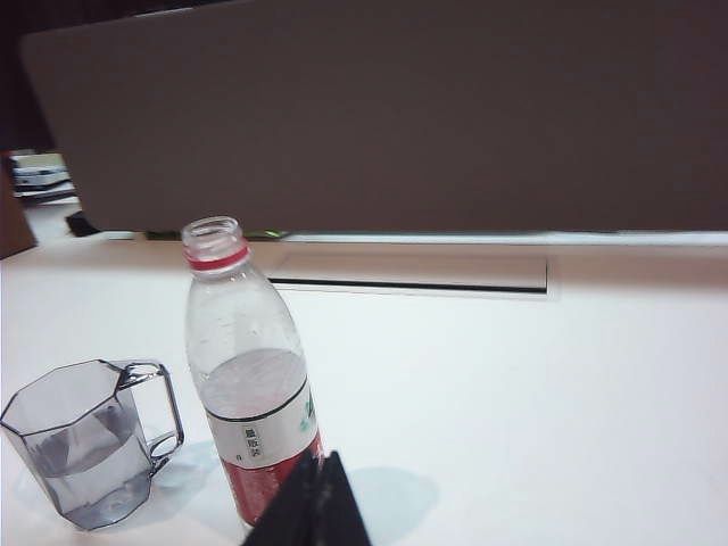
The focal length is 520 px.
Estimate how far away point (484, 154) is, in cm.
67.2
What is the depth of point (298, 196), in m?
0.786
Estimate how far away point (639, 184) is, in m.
0.640
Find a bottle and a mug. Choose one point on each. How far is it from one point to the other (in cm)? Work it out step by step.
Bottle: pixel (246, 361), depth ≈ 27.3 cm
Mug: pixel (72, 423), depth ≈ 33.5 cm
Difference across the image ≈ 13.6 cm
Depth difference = 33.5 - 27.3 = 6.2 cm
Straight-line distance = √(difference across the image² + depth difference²) = √(13.6² + 6.2²) = 14.9 cm
